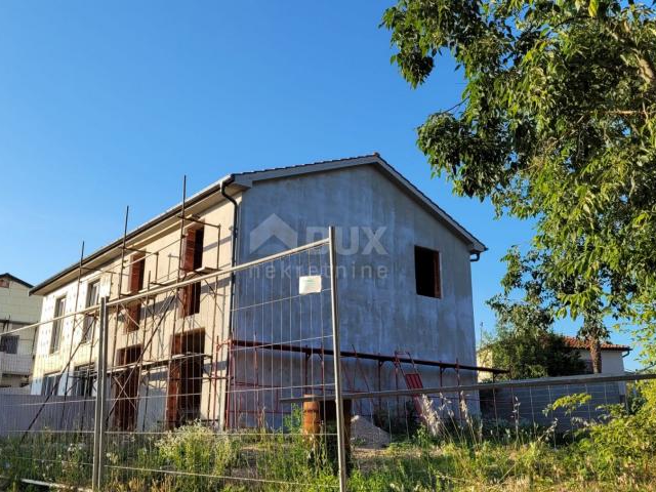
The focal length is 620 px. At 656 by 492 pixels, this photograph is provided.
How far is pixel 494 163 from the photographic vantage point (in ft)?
24.8

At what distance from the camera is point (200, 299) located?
47.9 ft

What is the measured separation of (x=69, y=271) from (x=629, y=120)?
19.8 m

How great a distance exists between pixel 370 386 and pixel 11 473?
8809 mm

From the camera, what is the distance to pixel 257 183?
1456cm

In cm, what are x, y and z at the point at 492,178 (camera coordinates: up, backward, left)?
(83, -767, -204)

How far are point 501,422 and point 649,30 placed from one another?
6.74m

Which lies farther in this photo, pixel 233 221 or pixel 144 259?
pixel 144 259

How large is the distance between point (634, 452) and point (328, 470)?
8.02 ft

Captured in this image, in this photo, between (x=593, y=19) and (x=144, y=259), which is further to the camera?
(x=144, y=259)

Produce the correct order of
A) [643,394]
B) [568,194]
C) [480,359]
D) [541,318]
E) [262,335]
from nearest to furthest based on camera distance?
[643,394] → [568,194] → [262,335] → [541,318] → [480,359]

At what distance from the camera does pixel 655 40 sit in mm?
5863

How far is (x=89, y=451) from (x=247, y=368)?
257 inches

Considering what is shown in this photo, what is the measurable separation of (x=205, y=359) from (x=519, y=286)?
24.7 feet

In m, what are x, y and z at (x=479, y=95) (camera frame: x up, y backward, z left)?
(1.64, -6.74, -1.65)

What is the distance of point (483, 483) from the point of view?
15.9ft

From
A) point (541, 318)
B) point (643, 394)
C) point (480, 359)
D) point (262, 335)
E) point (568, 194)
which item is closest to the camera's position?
point (643, 394)

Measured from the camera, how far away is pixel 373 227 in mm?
16631

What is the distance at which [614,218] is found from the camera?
6.95 metres

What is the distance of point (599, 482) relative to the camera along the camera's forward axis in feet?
15.8

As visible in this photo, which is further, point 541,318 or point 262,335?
point 541,318

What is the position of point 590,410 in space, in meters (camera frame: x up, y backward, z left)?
(-2.05, -7.72, -3.27)

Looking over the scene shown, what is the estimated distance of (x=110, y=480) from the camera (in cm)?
621
